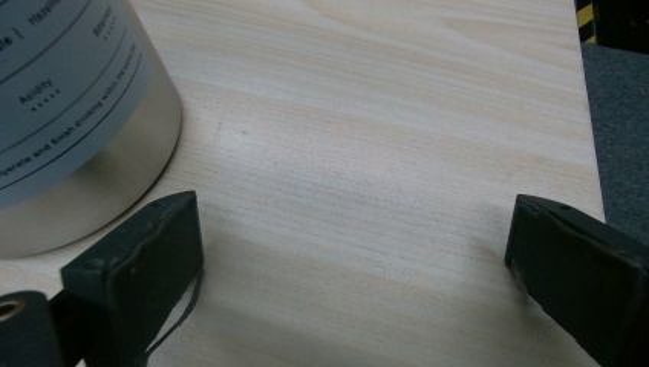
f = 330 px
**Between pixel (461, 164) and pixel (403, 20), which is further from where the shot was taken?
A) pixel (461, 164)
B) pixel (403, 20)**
B) pixel (403, 20)

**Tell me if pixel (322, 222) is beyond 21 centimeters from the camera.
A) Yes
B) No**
B) No

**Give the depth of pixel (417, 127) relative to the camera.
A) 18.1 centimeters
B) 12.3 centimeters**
B) 12.3 centimeters

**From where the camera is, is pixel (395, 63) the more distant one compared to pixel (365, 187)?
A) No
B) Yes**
B) Yes

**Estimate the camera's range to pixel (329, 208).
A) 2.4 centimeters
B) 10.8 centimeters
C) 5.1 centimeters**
B) 10.8 centimeters

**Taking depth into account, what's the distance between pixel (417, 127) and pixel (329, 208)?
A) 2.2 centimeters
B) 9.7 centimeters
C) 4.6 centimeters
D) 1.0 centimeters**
C) 4.6 centimeters

